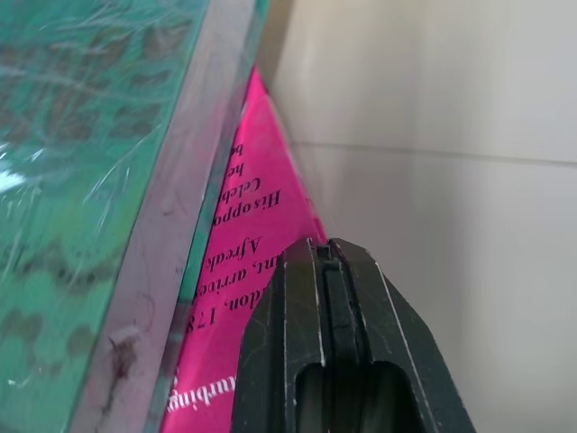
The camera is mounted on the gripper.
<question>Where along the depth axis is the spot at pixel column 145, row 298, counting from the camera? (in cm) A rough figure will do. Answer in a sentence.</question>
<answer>It's 9 cm away.</answer>
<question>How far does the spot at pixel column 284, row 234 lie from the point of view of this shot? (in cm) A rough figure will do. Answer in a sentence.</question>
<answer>I'd estimate 10 cm.</answer>
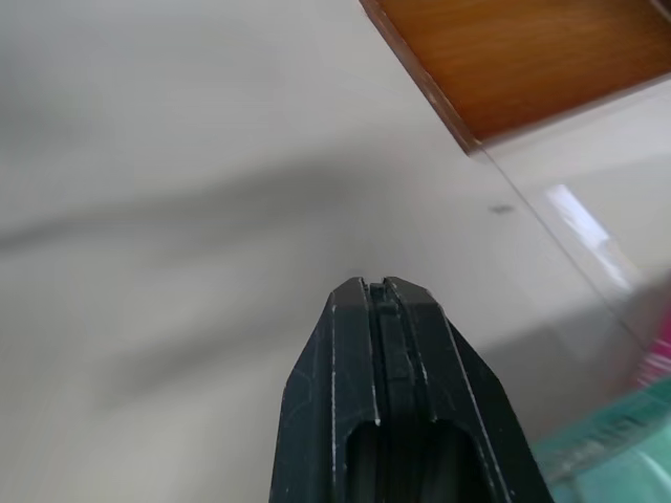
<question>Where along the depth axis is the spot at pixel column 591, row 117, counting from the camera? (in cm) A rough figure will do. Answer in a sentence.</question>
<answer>It's 20 cm away.</answer>
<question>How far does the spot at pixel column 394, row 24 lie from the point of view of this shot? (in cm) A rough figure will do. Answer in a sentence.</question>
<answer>I'd estimate 19 cm.</answer>
